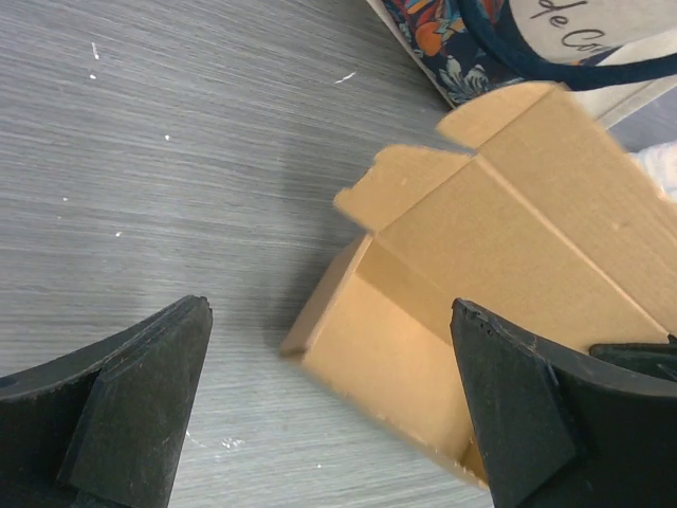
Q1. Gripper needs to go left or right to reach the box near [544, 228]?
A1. Right.

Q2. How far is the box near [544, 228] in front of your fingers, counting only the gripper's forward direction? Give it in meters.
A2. 0.076 m.

